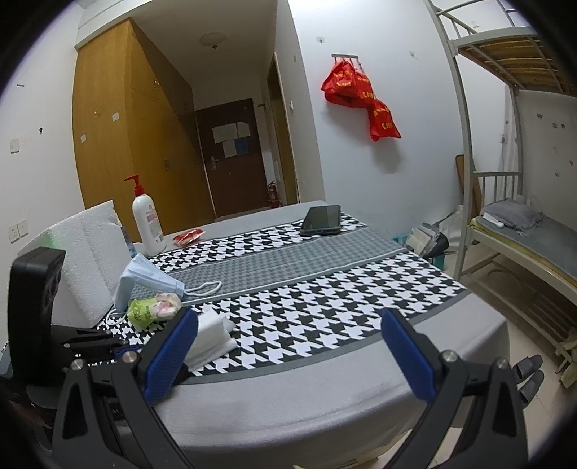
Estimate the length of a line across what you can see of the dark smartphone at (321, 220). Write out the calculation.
Real size ≈ 7.8 cm
Endpoints: (303, 220), (340, 220)
Apparent size = 340 − 303 = 37 px
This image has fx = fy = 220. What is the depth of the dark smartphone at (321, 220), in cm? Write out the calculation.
Depth = focal length × real size ÷ apparent size = 220 × 7.8 ÷ 37 = 46.4 cm
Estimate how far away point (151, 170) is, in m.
1.496
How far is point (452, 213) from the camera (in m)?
1.543
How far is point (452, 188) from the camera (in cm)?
156.7
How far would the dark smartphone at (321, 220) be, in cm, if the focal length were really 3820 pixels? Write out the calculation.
Depth = focal length × real size ÷ apparent size = 3820 × 7.8 ÷ 37 = 805.3 cm
